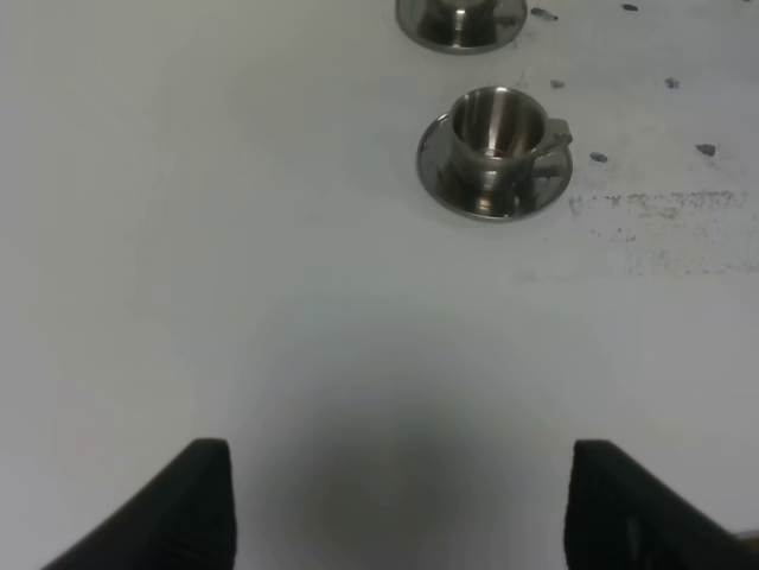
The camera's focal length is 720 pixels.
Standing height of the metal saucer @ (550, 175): 0.02 meters.
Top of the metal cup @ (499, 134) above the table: 0.05 meters.
